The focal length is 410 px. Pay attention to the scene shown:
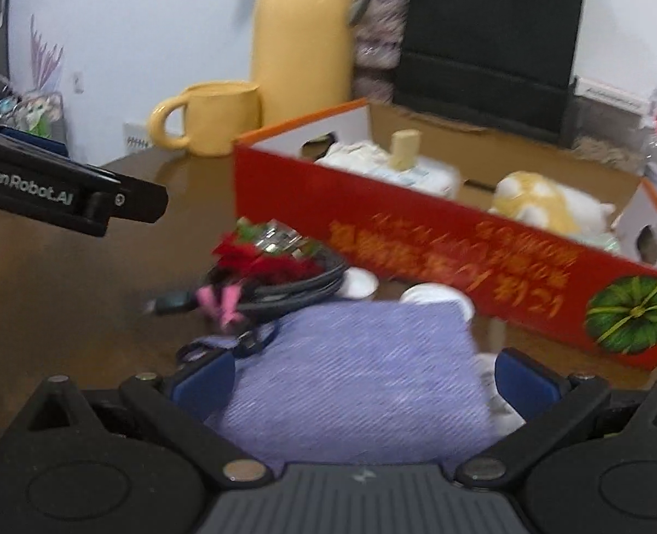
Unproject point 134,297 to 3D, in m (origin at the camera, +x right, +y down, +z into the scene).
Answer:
(-0.125, 0.020, 0.243)

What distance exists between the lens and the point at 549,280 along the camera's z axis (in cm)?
20.6

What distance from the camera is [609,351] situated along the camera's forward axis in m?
0.206

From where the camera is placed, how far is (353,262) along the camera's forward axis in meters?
0.273

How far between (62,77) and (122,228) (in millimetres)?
1555

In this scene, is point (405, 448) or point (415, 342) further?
point (415, 342)

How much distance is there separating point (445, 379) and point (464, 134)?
1.062ft

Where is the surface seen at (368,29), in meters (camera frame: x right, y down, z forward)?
(0.052, -0.349, 0.529)

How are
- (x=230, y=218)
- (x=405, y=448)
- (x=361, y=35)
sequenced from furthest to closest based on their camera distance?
(x=361, y=35) > (x=230, y=218) > (x=405, y=448)

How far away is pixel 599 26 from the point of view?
43.1 centimetres

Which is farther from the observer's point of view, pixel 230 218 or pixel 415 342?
pixel 230 218

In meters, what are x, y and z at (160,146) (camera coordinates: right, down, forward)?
(-0.199, -0.138, 0.436)

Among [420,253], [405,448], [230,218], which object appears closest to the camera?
[405,448]

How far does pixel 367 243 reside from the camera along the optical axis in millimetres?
260

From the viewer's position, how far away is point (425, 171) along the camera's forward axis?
322 mm

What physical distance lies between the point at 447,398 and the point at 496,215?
4.19 inches

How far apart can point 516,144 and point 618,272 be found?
23.9 centimetres

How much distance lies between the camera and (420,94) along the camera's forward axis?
0.543 m

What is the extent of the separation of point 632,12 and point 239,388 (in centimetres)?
68.3

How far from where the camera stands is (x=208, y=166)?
434 mm

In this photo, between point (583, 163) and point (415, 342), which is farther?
point (583, 163)

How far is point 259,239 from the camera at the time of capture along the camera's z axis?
0.222 meters

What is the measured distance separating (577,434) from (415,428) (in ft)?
0.267
